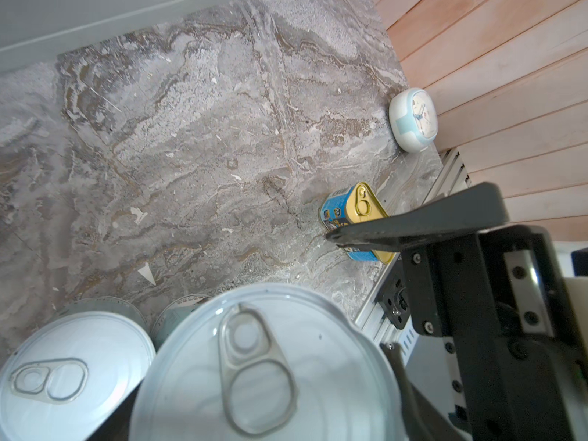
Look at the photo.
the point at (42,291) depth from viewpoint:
16.1 cm
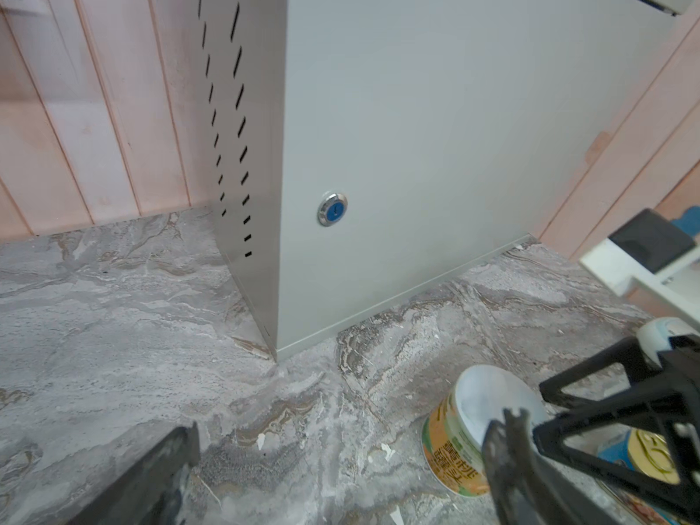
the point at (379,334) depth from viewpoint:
37.3 cm
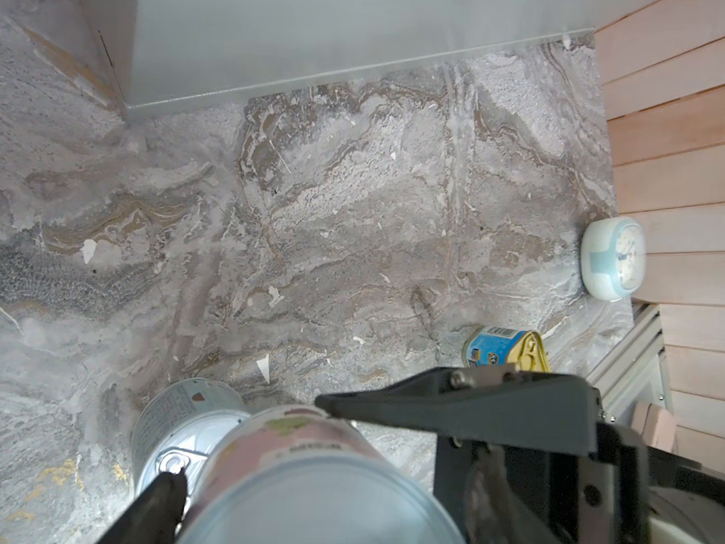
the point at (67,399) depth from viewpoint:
19.2 cm
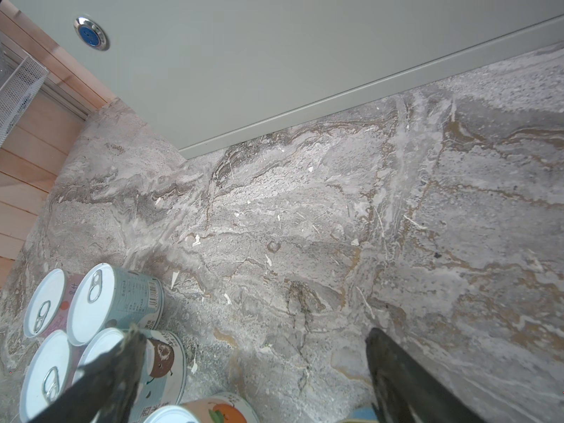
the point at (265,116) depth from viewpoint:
27.7 cm
